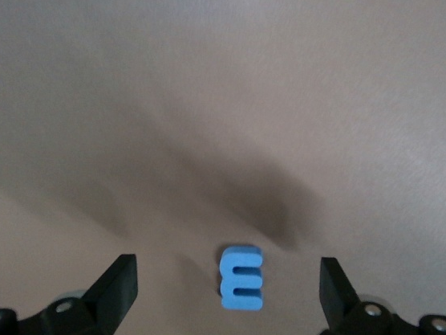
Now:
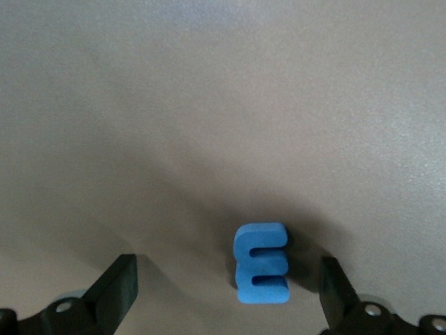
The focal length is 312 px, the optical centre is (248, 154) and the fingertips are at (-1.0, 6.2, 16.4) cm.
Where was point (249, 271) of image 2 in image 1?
[231, 284]
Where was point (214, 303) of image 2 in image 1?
[203, 306]
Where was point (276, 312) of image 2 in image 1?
[251, 316]
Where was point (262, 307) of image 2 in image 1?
[240, 312]
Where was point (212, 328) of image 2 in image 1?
[200, 326]
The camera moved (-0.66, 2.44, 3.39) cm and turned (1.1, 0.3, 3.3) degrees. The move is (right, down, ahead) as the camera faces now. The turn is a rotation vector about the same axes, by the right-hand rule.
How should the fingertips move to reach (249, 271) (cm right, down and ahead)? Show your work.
In image 1: (231, 284)
Lens distortion: small
Corrected for the turn = (231, 284) rotated by (-1.1, -0.3, -3.3) degrees = (237, 292)
Disparity in y = 292 - 271 = 21 px
Pixels from centre = 292 - 154 = 138 px
Depth = (focal length * move down - pixels from centre * move ahead) / disparity = (312 * 2.44 - 138 * 3.39) / 21 = (761.28 - 467.82) / 21 = 293.46 / 21 = 14.0 cm
Right of the camera = (x - centre x) * depth / focal length = (249 - 248) * 14.0 / 312 = 0.0 cm
Down from the camera = (y - centre y) * depth / focal length = (271 - 154) * 14.0 / 312 = 5.2 cm
From the fingertips = (right, down, depth) - fingertips = (0.0, 5.2, 14.0) - (-1.0, 6.2, 16.4) = (1.0, -1.0, -2.4) cm
Between the fingers? maybe
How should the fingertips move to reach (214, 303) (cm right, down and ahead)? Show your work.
In image 1: (203, 306)
Lens distortion: small, but the parallax is too slight for a reliable depth
Depth ≈ 15.0 cm
Right of the camera = (x - centre x) * depth / focal length = (214 - 248) * 15.0 / 312 = -1.6 cm
Down from the camera = (y - centre y) * depth / focal length = (303 - 154) * 15.0 / 312 = 7.2 cm
From the fingertips = (right, down, depth) - fingertips = (-1.6, 7.2, 15.0) - (-1.0, 6.2, 16.4) = (-0.6, 1.0, -1.4) cm
Between the fingers? yes
